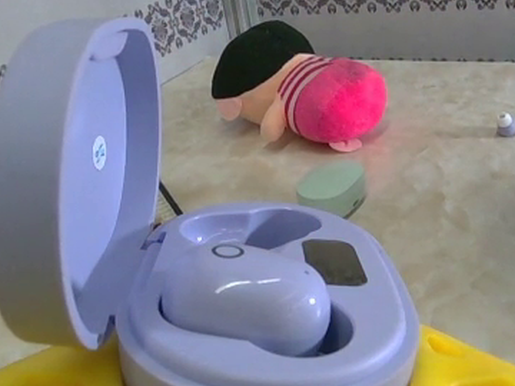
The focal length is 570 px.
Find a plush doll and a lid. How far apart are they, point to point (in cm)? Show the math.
Plush doll: at (272, 82), depth ≈ 52.5 cm
Lid: at (77, 73), depth ≈ 6.4 cm
Difference in the image plane ≈ 6.3 cm
Depth difference = 52.5 - 6.4 = 46.1 cm
Total distance = √(difference in the image plane² + depth difference²) = √(6.3² + 46.1²) = 46.5 cm
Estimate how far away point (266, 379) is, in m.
0.058
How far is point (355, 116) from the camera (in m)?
0.481
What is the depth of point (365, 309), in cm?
7.2
